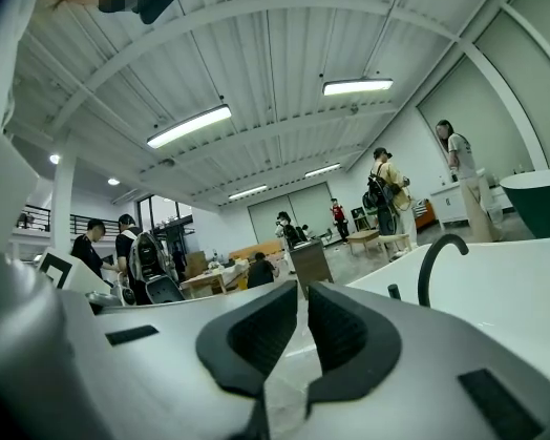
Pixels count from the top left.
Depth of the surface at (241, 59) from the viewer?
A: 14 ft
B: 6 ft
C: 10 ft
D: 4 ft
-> D
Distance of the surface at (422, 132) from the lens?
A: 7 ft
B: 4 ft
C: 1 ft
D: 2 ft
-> A
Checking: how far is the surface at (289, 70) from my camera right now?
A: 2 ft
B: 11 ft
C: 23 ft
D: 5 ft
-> D
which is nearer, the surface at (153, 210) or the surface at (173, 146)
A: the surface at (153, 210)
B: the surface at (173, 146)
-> B
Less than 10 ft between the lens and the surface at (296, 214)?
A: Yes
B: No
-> B
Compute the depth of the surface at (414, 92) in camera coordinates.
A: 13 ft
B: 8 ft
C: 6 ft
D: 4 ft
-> C
